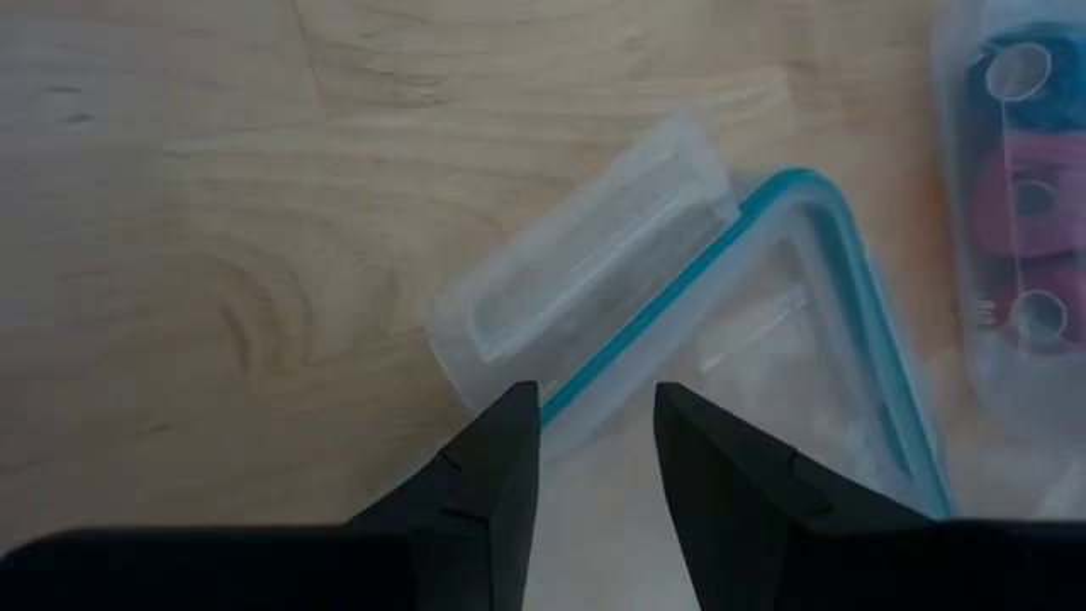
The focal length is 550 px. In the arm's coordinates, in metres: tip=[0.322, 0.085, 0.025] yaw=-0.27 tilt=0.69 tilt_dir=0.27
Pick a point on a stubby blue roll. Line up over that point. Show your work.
Stubby blue roll: at (1018, 70)
Spot straight below the gripper: (530, 390)
Gap right in the picture: about 0.202 m
Gap up in the picture: about 0.110 m
Picture right, in the arm's axes = (cos(yaw), sin(yaw)) = (cos(-0.27), sin(-0.27)) = (0.964, -0.267)
Picture up, in the arm's axes = (-sin(yaw), cos(yaw)) = (0.267, 0.964)
Move = gap right * picture right + gap up * picture up = 0.202 * (0.964, -0.267) + 0.110 * (0.267, 0.964) = (0.224, 0.052) m
Target = tip + move = (0.322, 0.085) + (0.224, 0.052) = (0.546, 0.137) m
Length of the move = sqrt(0.224^2 + 0.052^2) = 0.230 m
Lined up before moving (within 0.02 m)? 0.230 >= 0.02, so no
